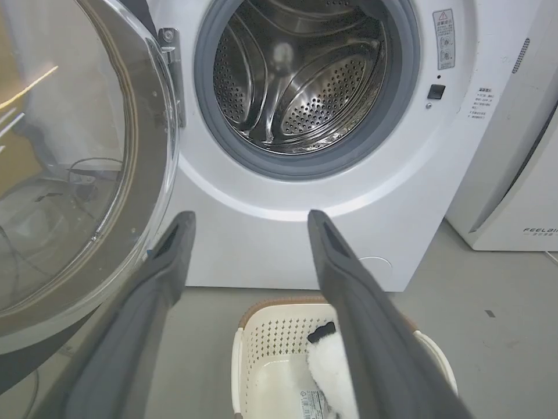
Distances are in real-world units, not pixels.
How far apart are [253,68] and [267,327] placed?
2.077ft

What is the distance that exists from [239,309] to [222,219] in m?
0.233

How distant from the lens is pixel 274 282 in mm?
657

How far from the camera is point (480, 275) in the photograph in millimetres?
816

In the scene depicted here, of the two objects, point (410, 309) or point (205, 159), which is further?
point (410, 309)

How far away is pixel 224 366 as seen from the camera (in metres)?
0.542

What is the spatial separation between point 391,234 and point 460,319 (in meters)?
0.305

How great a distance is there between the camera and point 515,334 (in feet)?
2.196

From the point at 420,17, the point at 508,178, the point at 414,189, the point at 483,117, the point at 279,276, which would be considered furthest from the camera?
the point at 508,178

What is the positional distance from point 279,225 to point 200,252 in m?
0.177

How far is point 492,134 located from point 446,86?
0.478 meters

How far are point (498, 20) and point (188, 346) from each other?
0.742 m

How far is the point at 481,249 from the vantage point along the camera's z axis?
88.9cm

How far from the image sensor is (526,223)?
823 millimetres

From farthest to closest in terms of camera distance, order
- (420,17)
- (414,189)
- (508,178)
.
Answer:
(508,178) → (414,189) → (420,17)

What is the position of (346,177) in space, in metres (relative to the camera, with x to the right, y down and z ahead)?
(0.120, -0.059, 0.528)

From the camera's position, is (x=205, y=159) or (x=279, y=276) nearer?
(x=205, y=159)

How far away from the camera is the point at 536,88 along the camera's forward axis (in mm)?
666

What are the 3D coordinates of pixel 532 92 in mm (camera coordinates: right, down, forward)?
(595, -274, 677)

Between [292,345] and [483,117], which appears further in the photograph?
[292,345]

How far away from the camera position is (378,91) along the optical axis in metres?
0.480

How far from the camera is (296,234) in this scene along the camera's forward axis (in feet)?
1.884

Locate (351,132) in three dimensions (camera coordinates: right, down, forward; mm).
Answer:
(128, -139, 523)
